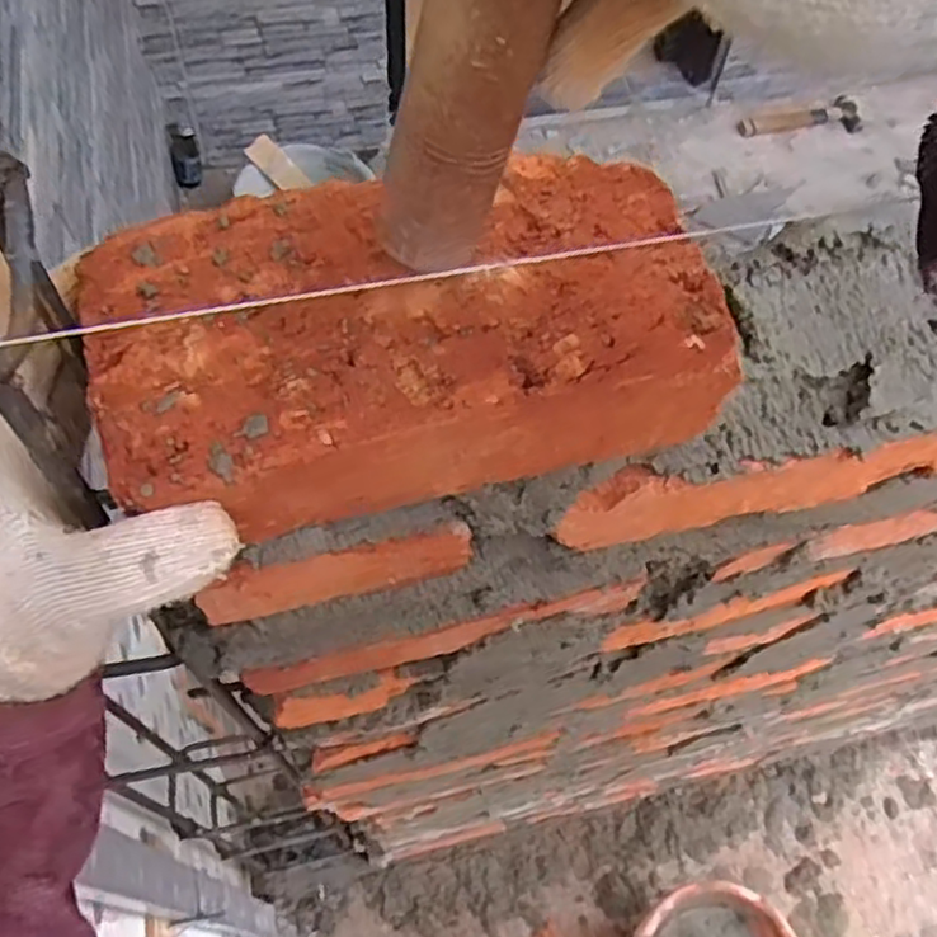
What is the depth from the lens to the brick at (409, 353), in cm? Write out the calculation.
Edges: (89, 409), (709, 263)
True size across the line of sight: about 21.2 cm
Apparent size = sqrt((709 - 89)^2 + (409 - 263)^2) = 637 px
Focal length: about 850 px
Depth = focal length * true size / apparent size = 850 * 21.2 / 637 = 28.3 cm
